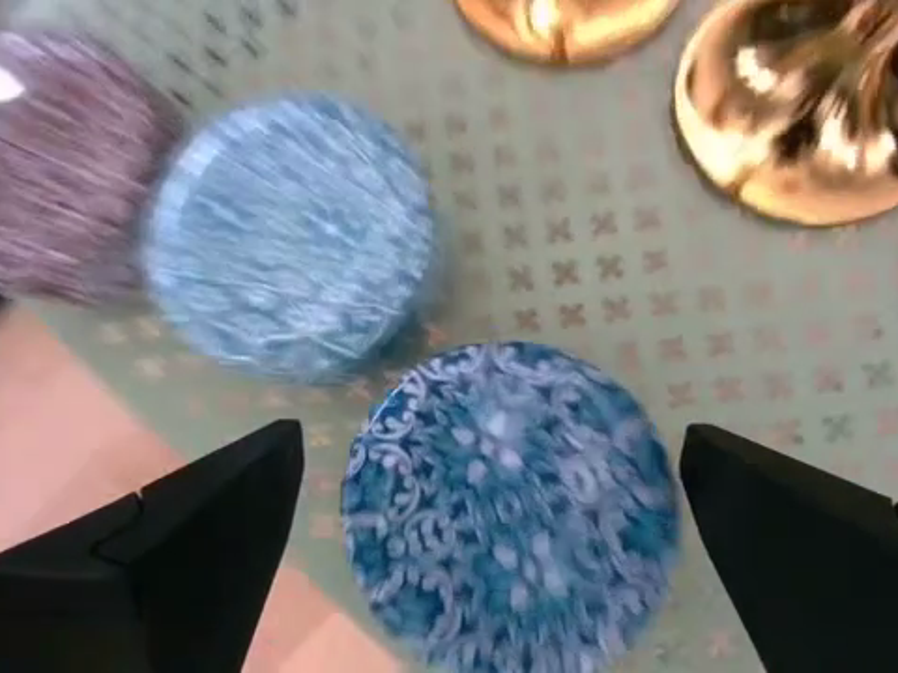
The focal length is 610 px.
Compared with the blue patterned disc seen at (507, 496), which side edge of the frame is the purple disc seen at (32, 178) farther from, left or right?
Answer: Right
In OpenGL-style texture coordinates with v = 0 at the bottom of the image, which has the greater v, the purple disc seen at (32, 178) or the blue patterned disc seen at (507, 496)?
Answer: The purple disc
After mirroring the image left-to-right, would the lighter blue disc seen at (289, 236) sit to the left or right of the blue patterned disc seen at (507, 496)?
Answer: Right
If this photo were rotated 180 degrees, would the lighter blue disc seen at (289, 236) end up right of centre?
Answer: Yes
